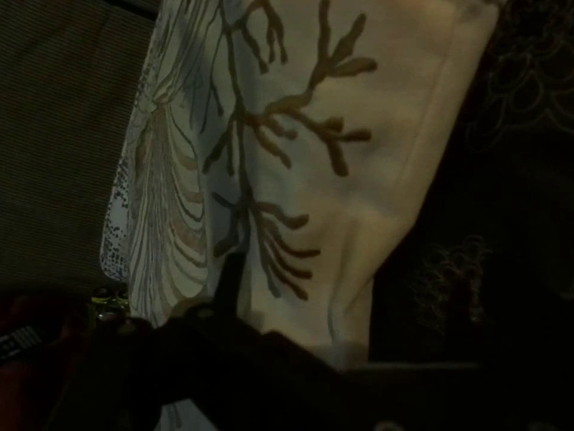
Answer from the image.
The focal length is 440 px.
Point x=106, y=57 is how far from the camera in centimetres? Just the number. 62.6
Where along the depth axis is point x=9, y=154, counting from the camera in centimetres? Just the number. 64.7
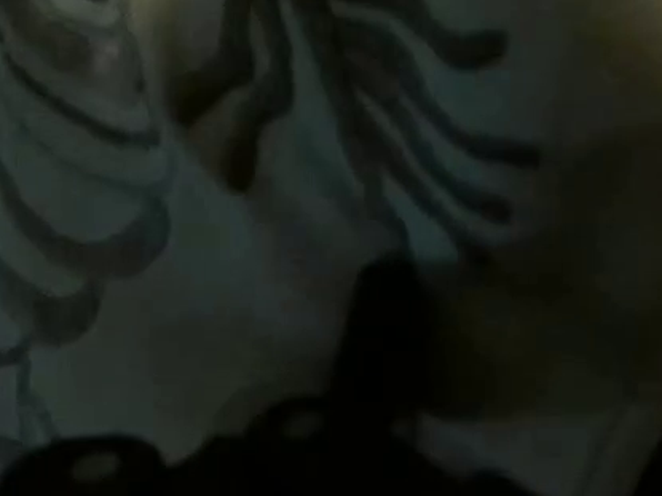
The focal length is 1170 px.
Point x=141, y=262 is how far from the camera in centimetres? Just the number. 17.5
Where along the depth axis is point x=126, y=198, counting from the camera in centimetres? Just the number. 17.4
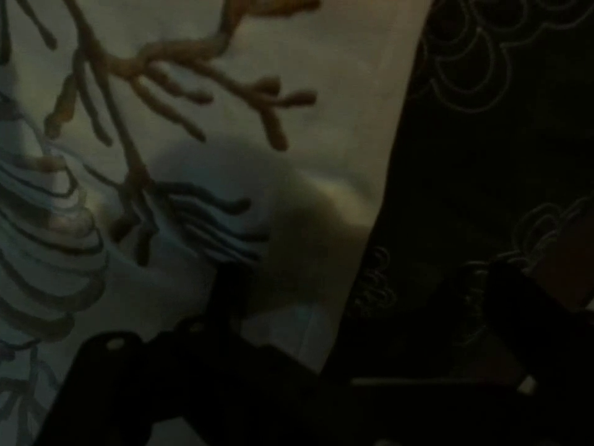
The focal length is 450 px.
Point x=327, y=269 is how far from the camera in centimetres? Just the number. 14.7
Where along the depth axis is point x=342, y=199, counting from the camera in centimetres? Just the number. 14.0
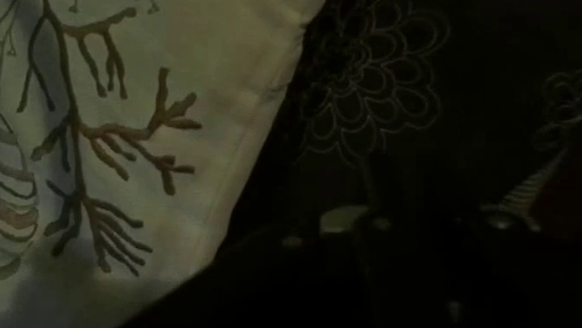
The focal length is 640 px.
Point x=501, y=223 is how far from the camera in centimetres? Just the number. 12.9
Where along the depth axis is point x=364, y=90, counting from the camera in centimetres? Just the number. 28.0
